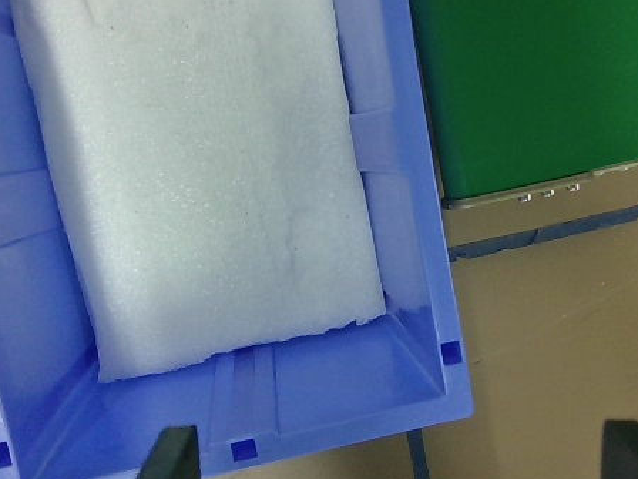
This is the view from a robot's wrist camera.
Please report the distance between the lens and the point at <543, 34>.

34.3 cm

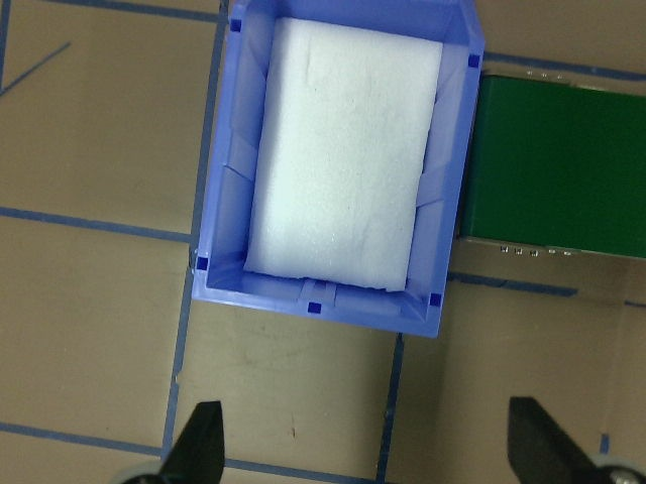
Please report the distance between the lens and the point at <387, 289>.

48.4 cm

